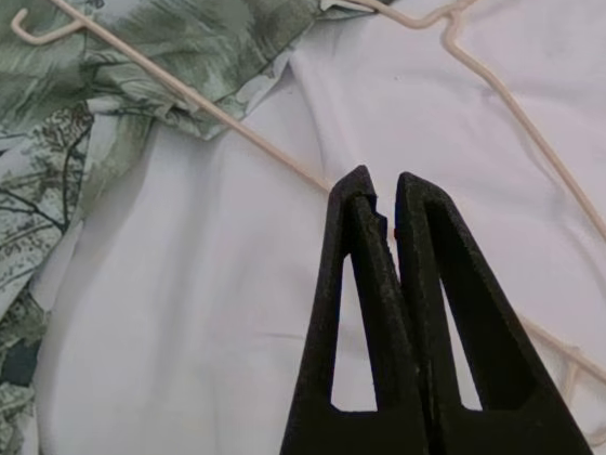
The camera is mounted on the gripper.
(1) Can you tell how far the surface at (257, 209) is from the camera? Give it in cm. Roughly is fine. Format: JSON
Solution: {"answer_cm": 31}
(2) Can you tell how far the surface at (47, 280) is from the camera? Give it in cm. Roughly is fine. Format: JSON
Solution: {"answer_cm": 28}
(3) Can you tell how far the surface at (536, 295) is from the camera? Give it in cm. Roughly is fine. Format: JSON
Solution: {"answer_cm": 29}
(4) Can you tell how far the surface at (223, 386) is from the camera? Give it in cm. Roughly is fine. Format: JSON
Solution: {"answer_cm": 28}
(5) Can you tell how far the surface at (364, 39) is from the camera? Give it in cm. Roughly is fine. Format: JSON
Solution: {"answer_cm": 34}
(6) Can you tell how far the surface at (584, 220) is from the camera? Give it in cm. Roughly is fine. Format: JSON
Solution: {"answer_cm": 31}
